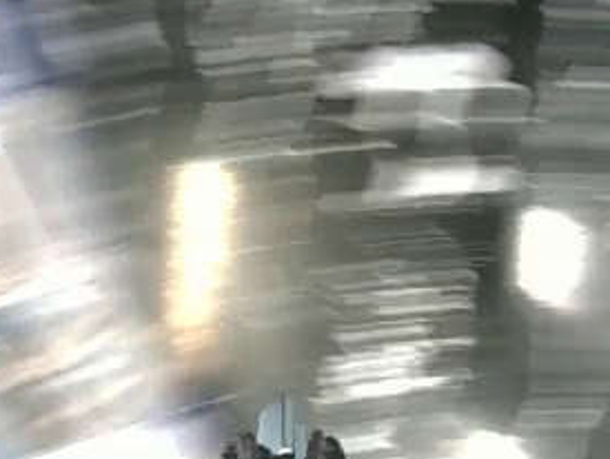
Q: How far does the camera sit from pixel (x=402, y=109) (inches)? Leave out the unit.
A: 9.5
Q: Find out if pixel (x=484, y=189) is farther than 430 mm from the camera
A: No.
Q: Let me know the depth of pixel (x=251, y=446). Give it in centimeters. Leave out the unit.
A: 13.3
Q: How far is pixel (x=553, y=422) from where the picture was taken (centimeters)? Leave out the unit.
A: 24.3
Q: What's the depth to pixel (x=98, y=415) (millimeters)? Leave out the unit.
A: 268
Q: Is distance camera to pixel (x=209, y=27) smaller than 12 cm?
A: No.
